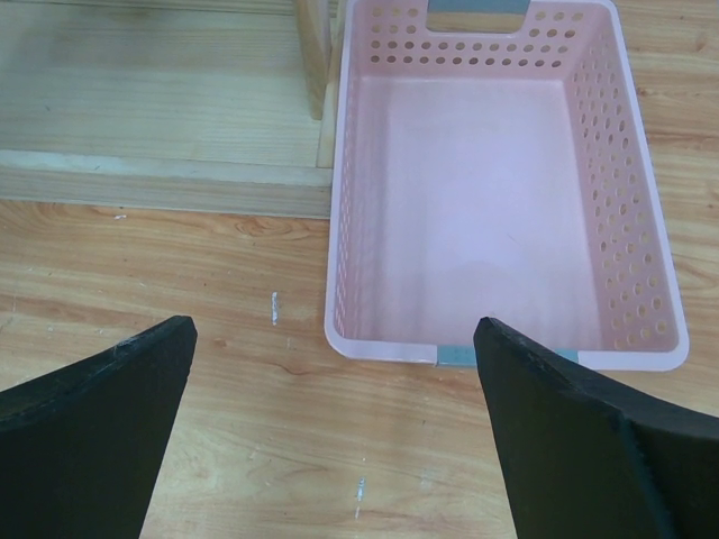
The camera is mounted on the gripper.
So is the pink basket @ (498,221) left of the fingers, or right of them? Right
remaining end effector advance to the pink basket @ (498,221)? 8.0 in
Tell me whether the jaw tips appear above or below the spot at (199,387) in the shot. Above
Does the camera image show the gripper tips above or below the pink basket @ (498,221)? Below
